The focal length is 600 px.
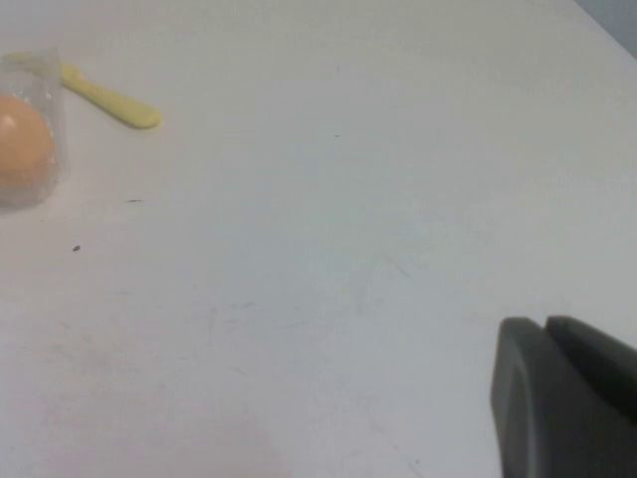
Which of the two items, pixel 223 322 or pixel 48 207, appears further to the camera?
pixel 48 207

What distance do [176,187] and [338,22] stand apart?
280 mm

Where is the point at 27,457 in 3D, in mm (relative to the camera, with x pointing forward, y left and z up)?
(235, 110, -82)

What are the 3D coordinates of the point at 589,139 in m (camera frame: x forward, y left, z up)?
(0.407, -0.187, 0.071)

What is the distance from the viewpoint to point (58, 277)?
30.9 centimetres

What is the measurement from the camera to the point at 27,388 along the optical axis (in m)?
0.259

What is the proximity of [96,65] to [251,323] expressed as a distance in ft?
1.019

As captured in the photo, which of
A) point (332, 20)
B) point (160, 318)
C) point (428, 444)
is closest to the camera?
point (428, 444)

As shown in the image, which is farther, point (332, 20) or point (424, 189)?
point (332, 20)

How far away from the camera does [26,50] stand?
1.685 feet

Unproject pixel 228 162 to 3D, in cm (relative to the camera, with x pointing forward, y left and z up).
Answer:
(38.7, 5.3, 5.4)

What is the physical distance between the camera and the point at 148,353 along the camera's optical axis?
0.273 metres

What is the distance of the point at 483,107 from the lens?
43.9cm

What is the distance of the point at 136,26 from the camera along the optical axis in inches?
21.73

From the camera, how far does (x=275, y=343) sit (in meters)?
0.277

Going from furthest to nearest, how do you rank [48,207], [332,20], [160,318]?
[332,20] → [48,207] → [160,318]

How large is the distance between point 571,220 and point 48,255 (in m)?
0.288

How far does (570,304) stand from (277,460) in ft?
0.533

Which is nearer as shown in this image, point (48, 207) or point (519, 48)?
point (48, 207)

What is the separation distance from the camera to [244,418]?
0.248 metres

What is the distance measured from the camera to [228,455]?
0.236 metres

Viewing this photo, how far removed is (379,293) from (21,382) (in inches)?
6.60

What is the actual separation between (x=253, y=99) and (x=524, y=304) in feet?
0.834
